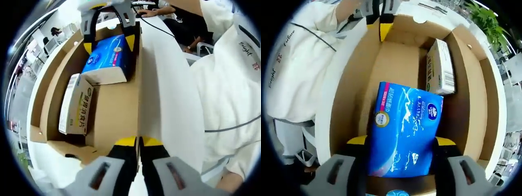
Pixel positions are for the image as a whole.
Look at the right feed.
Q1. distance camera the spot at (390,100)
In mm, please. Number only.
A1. 101

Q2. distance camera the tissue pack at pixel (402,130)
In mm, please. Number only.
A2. 96

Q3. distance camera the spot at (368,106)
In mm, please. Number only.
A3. 153

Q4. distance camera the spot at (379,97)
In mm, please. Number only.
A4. 103

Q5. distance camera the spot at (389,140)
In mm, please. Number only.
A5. 91

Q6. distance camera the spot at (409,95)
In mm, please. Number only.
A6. 104

